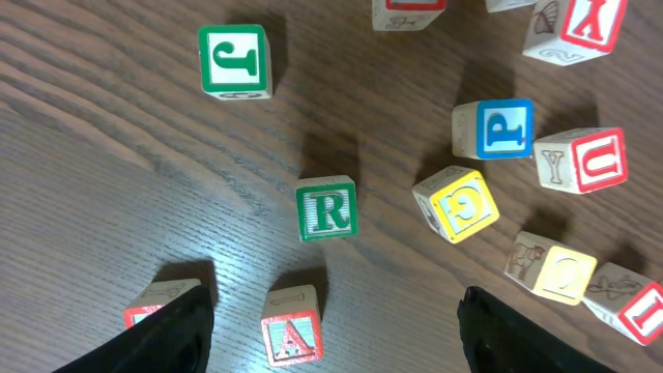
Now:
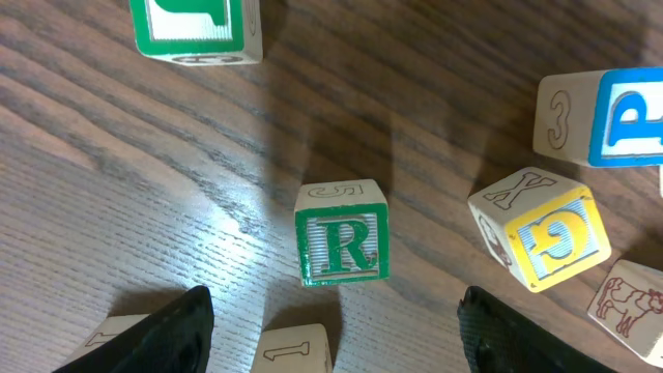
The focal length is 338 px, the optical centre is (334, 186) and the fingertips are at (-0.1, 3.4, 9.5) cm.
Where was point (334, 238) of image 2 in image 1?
[321, 207]
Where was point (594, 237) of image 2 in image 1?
[487, 205]
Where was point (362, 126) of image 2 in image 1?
[338, 139]
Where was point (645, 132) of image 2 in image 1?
[508, 137]
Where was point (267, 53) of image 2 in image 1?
[275, 91]
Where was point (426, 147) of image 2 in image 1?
[381, 153]
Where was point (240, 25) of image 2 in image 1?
[264, 75]
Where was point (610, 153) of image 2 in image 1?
[489, 150]
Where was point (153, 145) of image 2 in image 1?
[196, 153]
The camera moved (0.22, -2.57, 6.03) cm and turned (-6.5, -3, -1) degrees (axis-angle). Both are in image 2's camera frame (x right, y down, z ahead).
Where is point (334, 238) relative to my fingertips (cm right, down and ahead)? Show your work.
Same point in image 1: (321, 207)
Lens distortion: small
With the camera's turn undone = (321, 207) rotated by (6.5, 3, 1) degrees = (339, 169)
Shift in y = 169 − 238 = -69 px
Pixels from centre = 169 − 186 = -17 px
Depth = (focal length × move down − pixels from centre × move ahead) ÷ shift = (338 × (-2.57) − (-17) × 6.03) ÷ (-69) = (-868.66 − (-102.51)) ÷ (-69) = -766.15 ÷ (-69) = 11.1 cm
Right of the camera = (x − centre x) × depth ÷ focal length = (334 − 334) × 11.1 ÷ 338 = 0.0 cm
Down from the camera = (y − centre y) × depth ÷ focal length = (238 − 186) × 11.1 ÷ 338 = 1.7 cm
Offset = (right, down, depth) − fingertips = (0.0, 1.7, 11.1) − (-0.1, 3.4, 9.5) = (0.1, -1.7, 1.6) cm
Between the fingers? no
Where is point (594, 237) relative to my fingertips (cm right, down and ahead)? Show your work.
Same point in image 1: (487, 205)
Lens distortion: small
With the camera's turn undone = (487, 205) rotated by (6.5, 3, 1) degrees = (509, 169)
Shift in x = 509 − 594 = -85 px
Pixels from centre = 509 − 334 = 175 px
Depth = (focal length × move right − pixels from centre × move ahead) ÷ shift = (338 × 0.22 − 175 × 6.03) ÷ (-85) = (74.36 − 1055.25) ÷ (-85) = -980.89 ÷ (-85) = 11.5 cm
Right of the camera ≈ 9.0 cm
Down from the camera ≈ 1.8 cm
Offset = (right, down, depth) − fingertips = (9.0, 1.8, 11.5) − (-0.1, 3.4, 9.5) = (9.1, -1.6, 2.0) cm
Between the fingers? no
